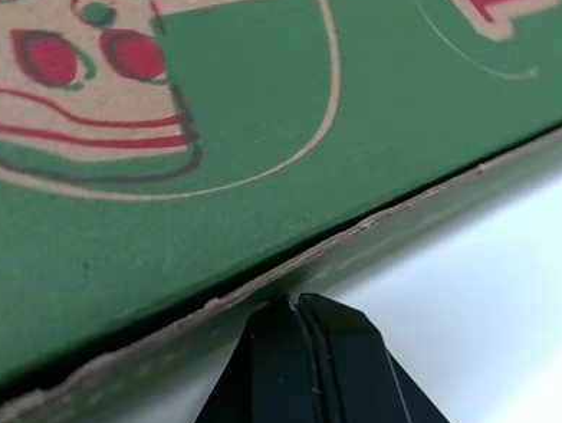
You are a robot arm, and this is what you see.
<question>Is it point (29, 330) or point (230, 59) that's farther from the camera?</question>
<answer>Point (230, 59), by depth.</answer>
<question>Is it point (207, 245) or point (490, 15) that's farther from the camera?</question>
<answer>Point (490, 15), by depth.</answer>
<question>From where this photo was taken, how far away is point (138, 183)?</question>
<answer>Approximately 7.0 cm.</answer>
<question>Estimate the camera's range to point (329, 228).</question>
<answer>Its depth is about 7.6 cm.</answer>
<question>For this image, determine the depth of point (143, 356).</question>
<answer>Roughly 7.3 cm.</answer>
